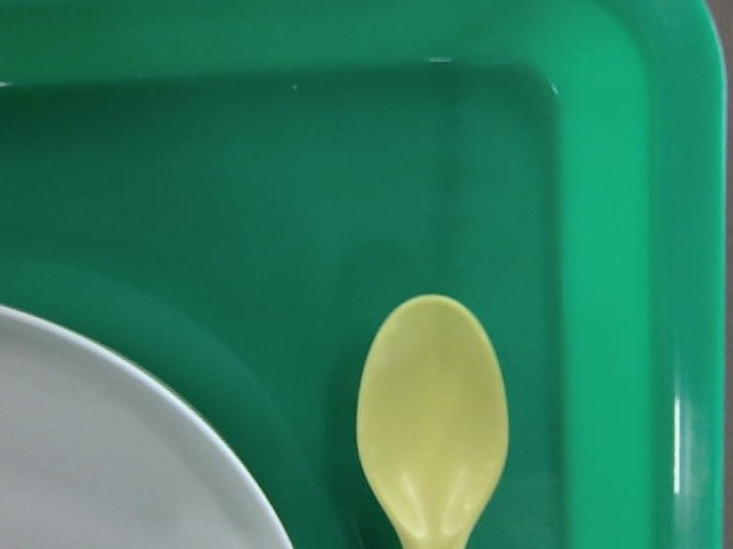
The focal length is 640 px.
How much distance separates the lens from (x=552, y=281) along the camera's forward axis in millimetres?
158

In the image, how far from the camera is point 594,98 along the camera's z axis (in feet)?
0.469

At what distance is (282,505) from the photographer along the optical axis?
0.546ft

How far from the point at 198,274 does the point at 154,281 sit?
0.035 ft

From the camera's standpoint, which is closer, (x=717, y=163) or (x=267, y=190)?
(x=717, y=163)

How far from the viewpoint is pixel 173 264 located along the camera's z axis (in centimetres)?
15.6

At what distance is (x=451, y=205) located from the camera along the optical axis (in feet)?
0.511

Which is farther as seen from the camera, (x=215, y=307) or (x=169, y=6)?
(x=215, y=307)

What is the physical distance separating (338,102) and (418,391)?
0.230 ft

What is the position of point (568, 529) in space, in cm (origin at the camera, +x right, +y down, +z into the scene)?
(5.2, 6.6, 16.5)

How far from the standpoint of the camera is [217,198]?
0.154 metres

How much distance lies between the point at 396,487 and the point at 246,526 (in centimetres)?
4.2

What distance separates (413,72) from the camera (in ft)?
0.491

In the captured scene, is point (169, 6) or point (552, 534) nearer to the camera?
point (169, 6)

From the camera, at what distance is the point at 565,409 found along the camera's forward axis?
0.162m

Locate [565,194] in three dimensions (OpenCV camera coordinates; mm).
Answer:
(49, -19, 154)

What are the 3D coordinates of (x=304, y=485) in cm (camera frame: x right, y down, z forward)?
(-1.6, 5.4, 16.6)

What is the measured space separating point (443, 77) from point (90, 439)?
0.395ft

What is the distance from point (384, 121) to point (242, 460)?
3.62 inches

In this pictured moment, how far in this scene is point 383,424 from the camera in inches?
5.67

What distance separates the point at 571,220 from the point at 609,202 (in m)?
0.011
